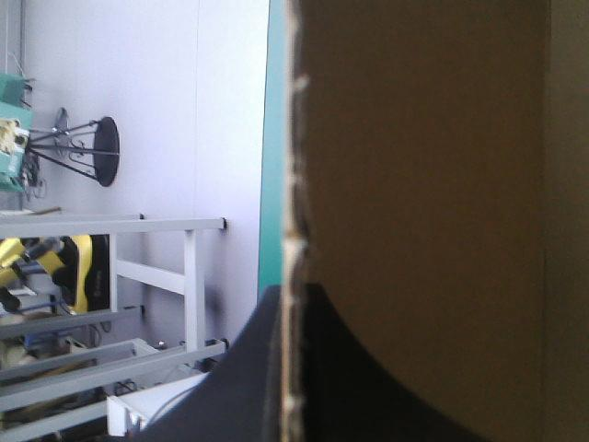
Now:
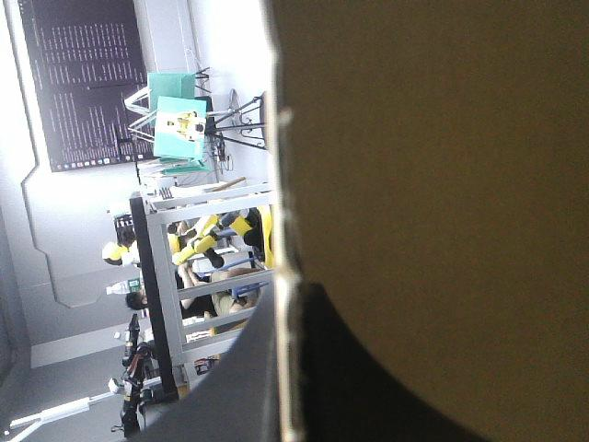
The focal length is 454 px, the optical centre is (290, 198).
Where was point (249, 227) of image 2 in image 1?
[62, 264]
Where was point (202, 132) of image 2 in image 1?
[21, 145]
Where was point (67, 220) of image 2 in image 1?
out of view
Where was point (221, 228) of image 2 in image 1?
[27, 262]
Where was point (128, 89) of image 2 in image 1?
out of view
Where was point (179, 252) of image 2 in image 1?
out of view
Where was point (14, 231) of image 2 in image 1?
out of view
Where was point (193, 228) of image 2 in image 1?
out of view
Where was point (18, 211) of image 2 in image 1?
out of view
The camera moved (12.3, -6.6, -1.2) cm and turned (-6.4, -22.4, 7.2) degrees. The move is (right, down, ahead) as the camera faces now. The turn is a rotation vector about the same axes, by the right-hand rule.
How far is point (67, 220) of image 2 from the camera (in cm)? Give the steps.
Match in image 1: out of view, so can't triangulate
Estimated depth ≈ 587.4 cm
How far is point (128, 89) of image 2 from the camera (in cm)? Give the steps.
Match in image 1: out of view, so can't triangulate
Estimated depth ≈ 584.4 cm
